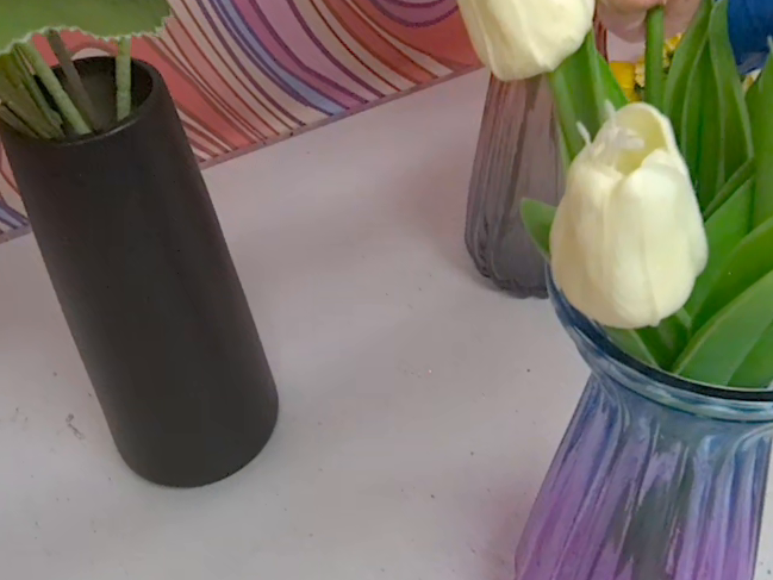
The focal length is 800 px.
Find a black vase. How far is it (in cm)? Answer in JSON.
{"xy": [112, 189], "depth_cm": 33.3}
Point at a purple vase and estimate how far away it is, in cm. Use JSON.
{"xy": [636, 556], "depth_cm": 29.1}
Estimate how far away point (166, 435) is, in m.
0.425
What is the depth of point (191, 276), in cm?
37.7
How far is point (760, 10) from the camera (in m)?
0.245
